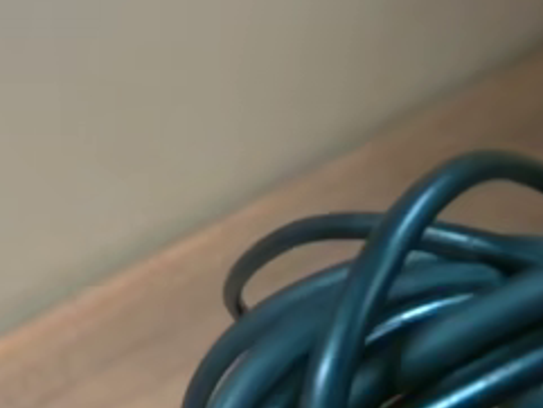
Does the surface at column 467, row 21 sit beyond the 0.5 m mark from the camera? -> Yes.
From where the camera is, is the surface at column 413, row 37 the more distant one compared to the surface at column 129, row 348? -> Yes.
What depth does the camera see the surface at column 435, row 375 at? Tell me briefly. -> Roughly 0.085 m.
How far is the surface at column 435, row 375 away from the surface at column 413, row 37? Tell me briefly. -> That's roughly 0.694 m.
Is the surface at column 98, row 391 more than 1.2 m from where the picture was taken? -> No.
which is nearer, the surface at column 537, row 303 or the surface at column 345, row 3
Tell me briefly. -> The surface at column 537, row 303 is in front.
